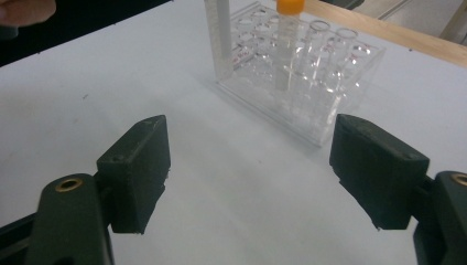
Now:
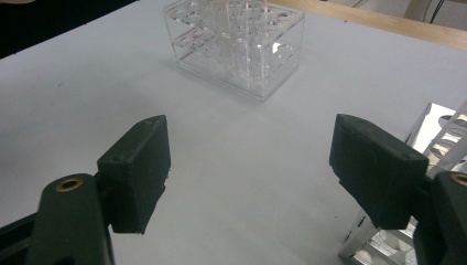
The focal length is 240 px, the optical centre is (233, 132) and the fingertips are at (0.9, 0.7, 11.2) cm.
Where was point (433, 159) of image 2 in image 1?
out of view
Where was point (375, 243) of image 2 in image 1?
out of view
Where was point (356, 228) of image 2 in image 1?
out of view
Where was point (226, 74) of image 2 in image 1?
[277, 107]
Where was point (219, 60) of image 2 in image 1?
[271, 90]
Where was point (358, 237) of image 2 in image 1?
out of view
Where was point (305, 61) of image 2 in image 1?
[369, 98]
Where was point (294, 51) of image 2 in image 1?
[362, 89]
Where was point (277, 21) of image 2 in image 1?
[351, 57]
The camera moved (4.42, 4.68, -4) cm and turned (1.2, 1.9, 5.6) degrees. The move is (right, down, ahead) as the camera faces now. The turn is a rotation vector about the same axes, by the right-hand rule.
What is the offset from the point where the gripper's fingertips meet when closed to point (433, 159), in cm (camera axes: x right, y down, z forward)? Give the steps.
Same point in image 1: out of view, so can't triangulate
Estimated depth ≈ 13.4 cm
Right of the camera = (x - centre x) · depth / focal length = (433 - 233) · 13.4 / 240 = 11.2 cm
Down from the camera = (y - centre y) · depth / focal length = (159 - 132) · 13.4 / 240 = 1.5 cm
From the fingertips = (right, down, depth) - fingertips = (11.2, 1.5, 13.4) - (0.9, 0.7, 11.2) = (10.3, 0.8, 2.2) cm
If I closed now, would that point be between the fingertips? no
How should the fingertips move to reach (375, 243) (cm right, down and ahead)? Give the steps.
Same point in image 1: out of view, so can't triangulate
Estimated depth ≈ 13.7 cm
Right of the camera = (x - centre x) · depth / focal length = (375 - 233) · 13.7 / 240 = 8.1 cm
Down from the camera = (y - centre y) · depth / focal length = (243 - 132) · 13.7 / 240 = 6.3 cm
From the fingertips = (right, down, depth) - fingertips = (8.1, 6.3, 13.7) - (0.9, 0.7, 11.2) = (7.2, 5.6, 2.5) cm
If I closed now, would that point be between the fingertips? no
